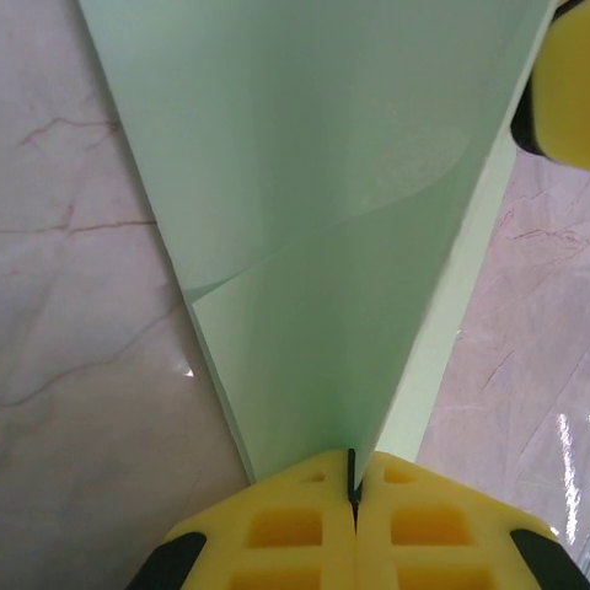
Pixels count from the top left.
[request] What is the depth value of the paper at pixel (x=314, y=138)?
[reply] Approx. 7.1 cm
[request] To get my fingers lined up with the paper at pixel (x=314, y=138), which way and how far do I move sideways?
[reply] 0.6 cm left
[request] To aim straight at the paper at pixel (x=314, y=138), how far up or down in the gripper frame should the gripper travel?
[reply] 6.2 cm up
